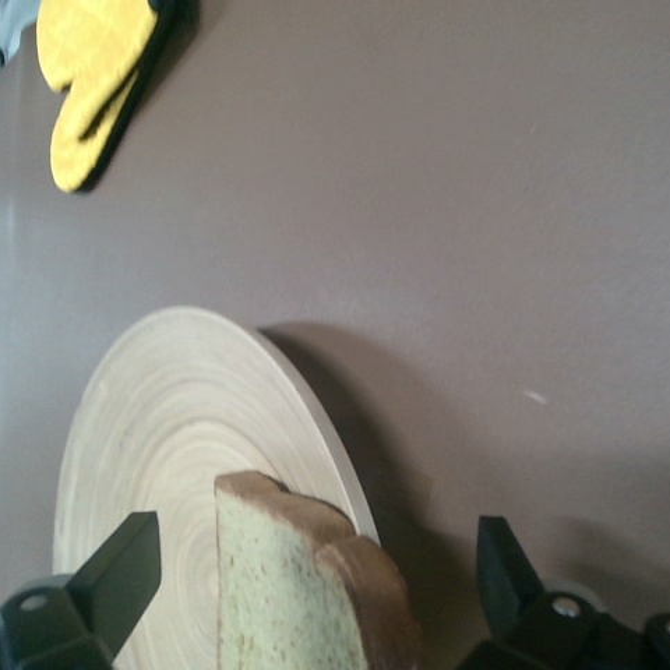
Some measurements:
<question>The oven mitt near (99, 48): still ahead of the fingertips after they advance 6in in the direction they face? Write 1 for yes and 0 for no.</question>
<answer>1</answer>
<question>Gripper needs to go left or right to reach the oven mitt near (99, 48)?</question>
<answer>left</answer>
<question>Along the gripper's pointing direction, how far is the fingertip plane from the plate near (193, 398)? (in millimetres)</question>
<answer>131mm</answer>
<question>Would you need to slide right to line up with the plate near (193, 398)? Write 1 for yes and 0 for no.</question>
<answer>0</answer>
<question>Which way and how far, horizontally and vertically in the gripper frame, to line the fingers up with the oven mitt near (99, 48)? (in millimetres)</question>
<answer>left: 190mm, up: 255mm</answer>
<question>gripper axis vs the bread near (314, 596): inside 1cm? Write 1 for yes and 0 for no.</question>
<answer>0</answer>
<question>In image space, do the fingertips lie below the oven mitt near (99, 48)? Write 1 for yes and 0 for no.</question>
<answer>1</answer>
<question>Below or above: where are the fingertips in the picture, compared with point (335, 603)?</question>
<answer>above</answer>
